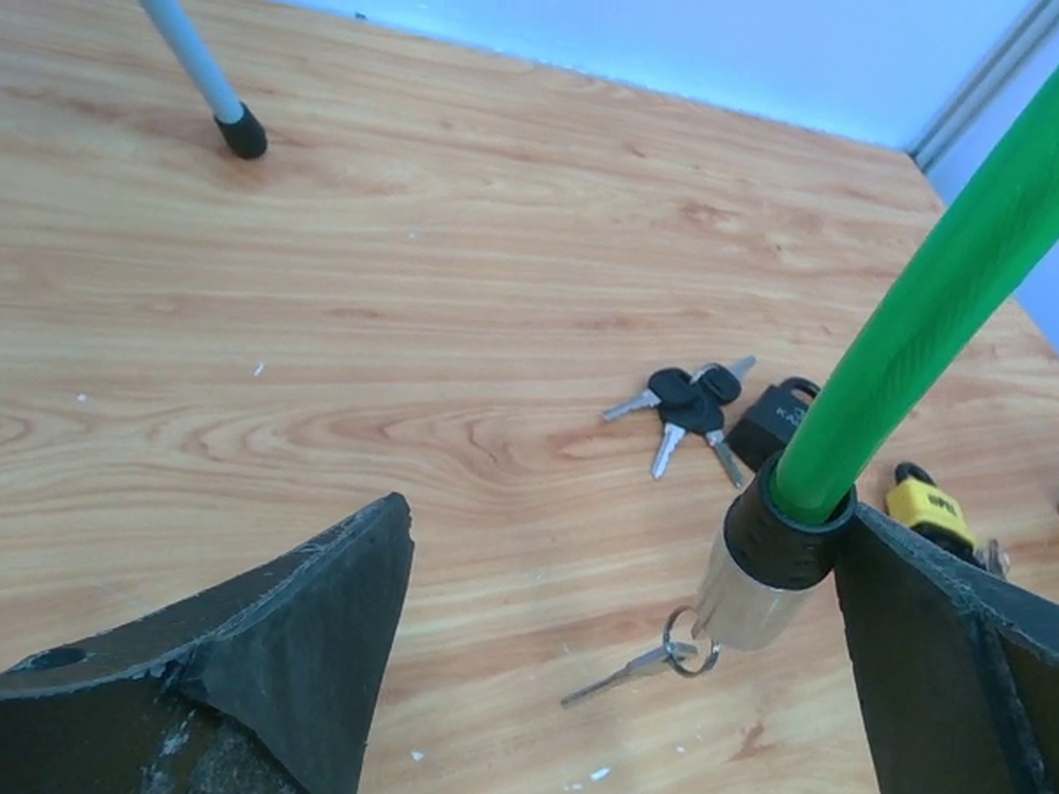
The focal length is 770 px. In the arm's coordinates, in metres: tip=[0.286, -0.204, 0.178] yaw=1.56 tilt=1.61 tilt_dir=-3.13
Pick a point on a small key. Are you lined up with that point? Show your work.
Small key: pixel (632, 667)
Where the gripper would land if lowered straight down: (421, 769)
Error right in the image: about 0.075 m
Error up in the image: about 0.047 m
Image right, in the arm's axes = (cos(yaw), sin(yaw)) = (cos(1.56), sin(1.56)) = (0.011, 1.000)
Image up, in the arm's axes = (-sin(yaw), cos(yaw)) = (-1.000, 0.011)
Move = error right * image right + error up * image up = 0.075 * (0.011, 1.000) + 0.047 * (-1.000, 0.011) = (-0.046, 0.076) m
Goal = tip + move = (0.286, -0.204) + (-0.046, 0.076) = (0.240, -0.128) m
Distance to move = sqrt((-0.046)^2 + 0.076^2) = 0.089 m
Lined up (within 0.02 m)? 0.089 >= 0.02, so no
